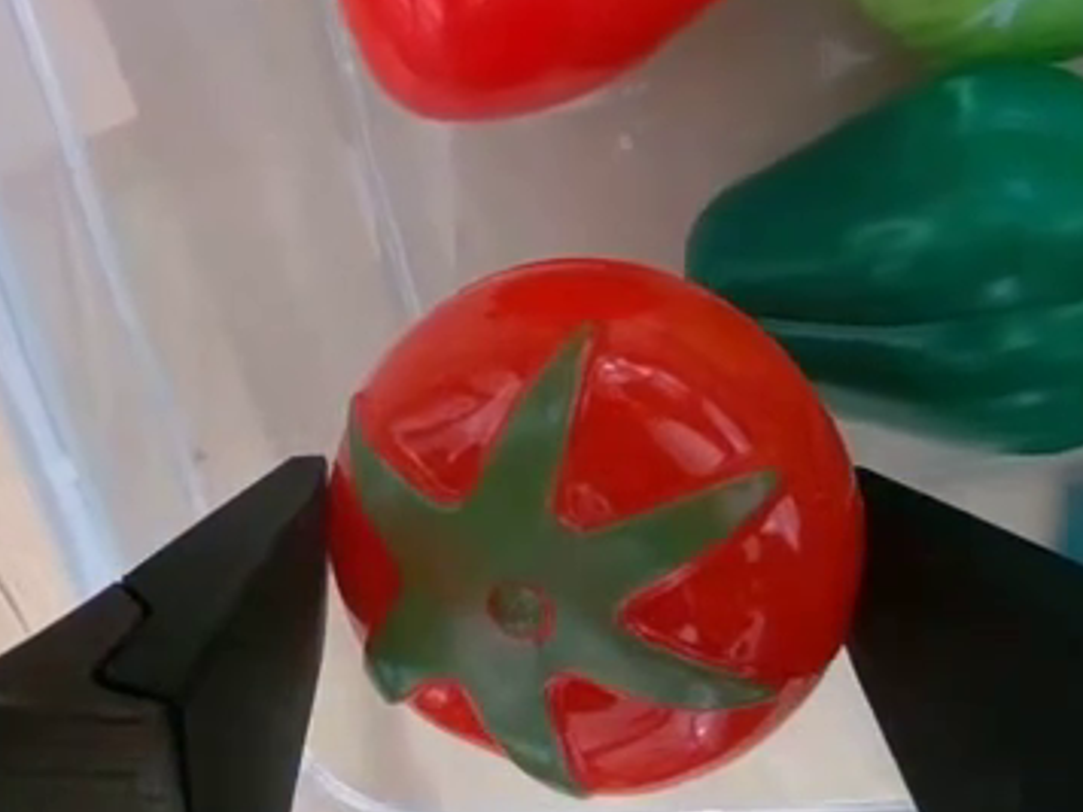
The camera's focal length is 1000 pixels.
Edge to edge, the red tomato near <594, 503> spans 0.049 meters.
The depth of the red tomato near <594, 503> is 0.083 meters.
